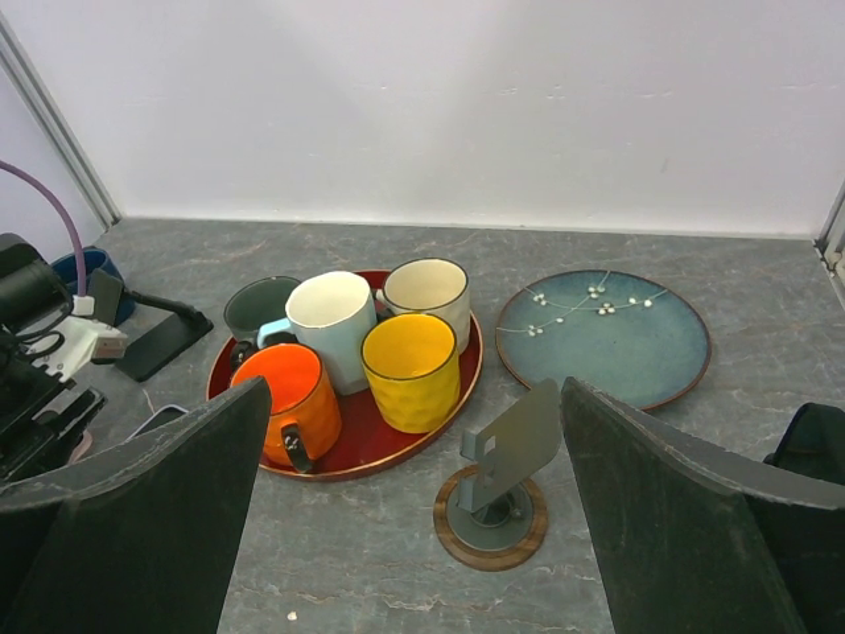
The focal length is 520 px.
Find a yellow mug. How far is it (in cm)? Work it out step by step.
Position in the image: (409, 353)
Endpoints: (410, 313), (410, 432)
Apparent span = 432 - 313 = 119 px
Actual span ≈ 11.2 cm
Distance from the camera = focal length · actual span / apparent span = 520 · 11.2 / 119 = 48.9 cm
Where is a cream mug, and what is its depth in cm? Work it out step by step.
Position in the image: (429, 284)
Endpoints: (394, 269), (469, 316)
Apparent span = √((469 - 394)² + (316 - 269)²) = 89 px
Actual span ≈ 9.5 cm
Distance from the camera = focal length · actual span / apparent span = 520 · 9.5 / 89 = 55.5 cm
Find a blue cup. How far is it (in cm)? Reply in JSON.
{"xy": [98, 258], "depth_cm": 70.1}
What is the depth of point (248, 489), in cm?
13.2
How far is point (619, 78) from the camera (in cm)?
61.6
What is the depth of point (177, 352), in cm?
64.0
